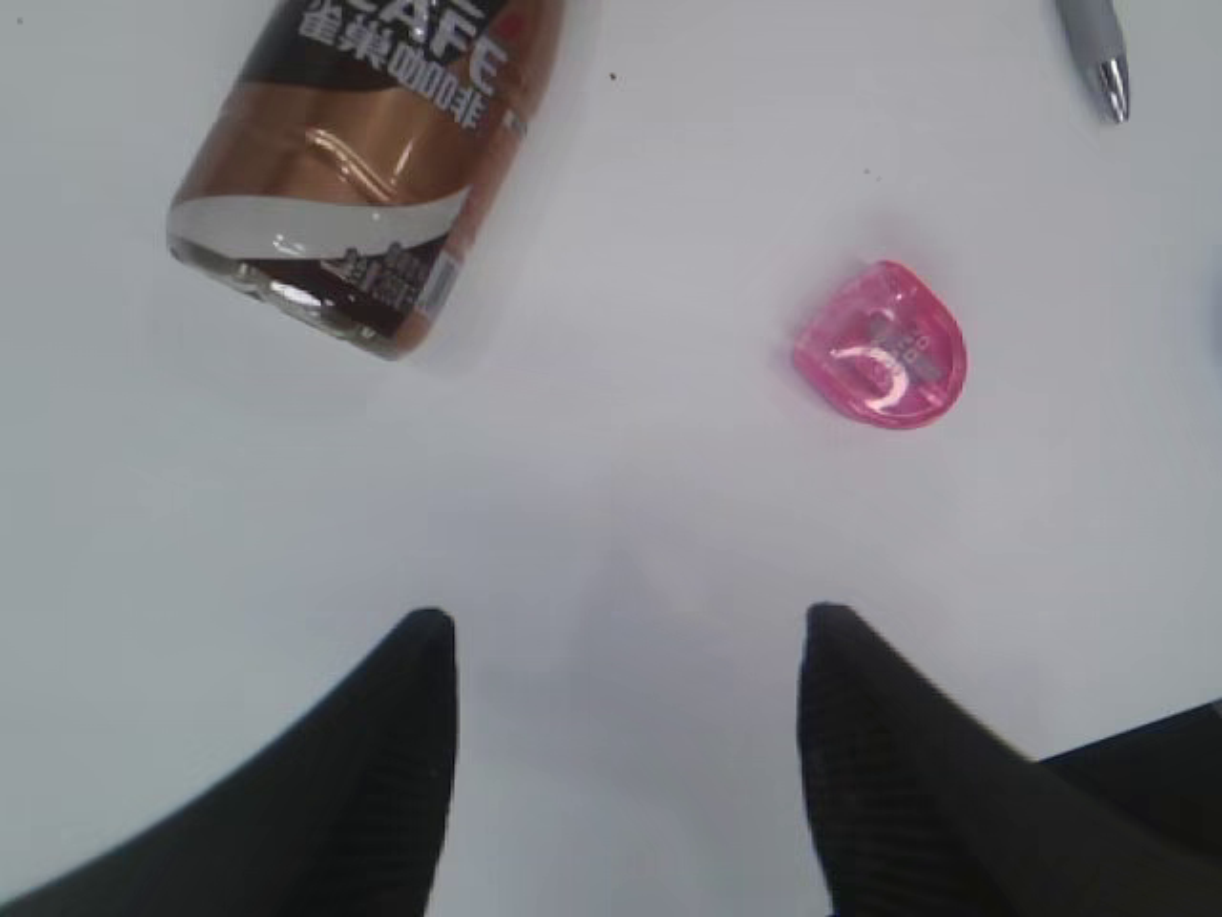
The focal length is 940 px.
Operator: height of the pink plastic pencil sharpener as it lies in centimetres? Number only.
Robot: 1.9
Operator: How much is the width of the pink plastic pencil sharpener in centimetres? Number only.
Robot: 4.0
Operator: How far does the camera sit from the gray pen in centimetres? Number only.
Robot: 24.5
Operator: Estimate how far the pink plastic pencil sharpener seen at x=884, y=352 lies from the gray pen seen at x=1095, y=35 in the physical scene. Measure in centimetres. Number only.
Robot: 9.9
